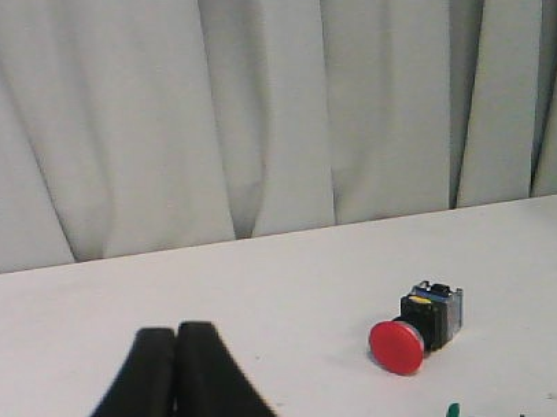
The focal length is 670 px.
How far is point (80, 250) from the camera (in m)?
0.662
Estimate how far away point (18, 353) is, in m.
0.525
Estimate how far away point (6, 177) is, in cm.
61.3
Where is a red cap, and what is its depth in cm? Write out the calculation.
Pixel: (395, 340)
Opposite edges: (371, 347), (423, 347)
Size in the image = 423 - 371 = 52 px
True size ≈ 3.3 cm
Depth = focal length * true size / size in the image = 670 * 3.3 / 52 = 42.5 cm
